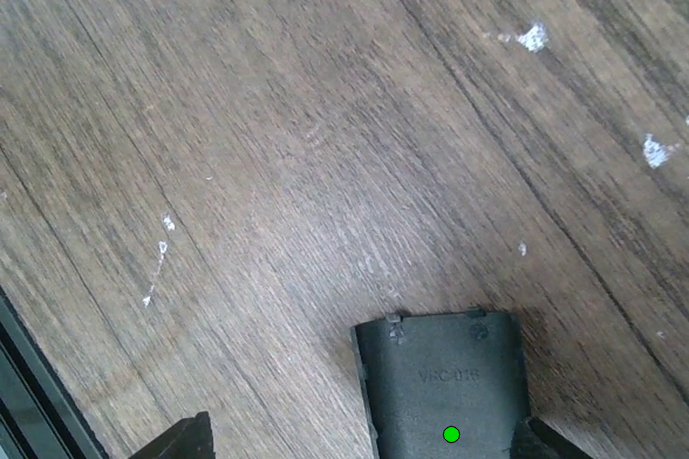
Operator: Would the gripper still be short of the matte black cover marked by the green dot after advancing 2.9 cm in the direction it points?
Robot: nope
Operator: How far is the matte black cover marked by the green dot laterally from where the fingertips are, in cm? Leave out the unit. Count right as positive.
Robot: +1.8
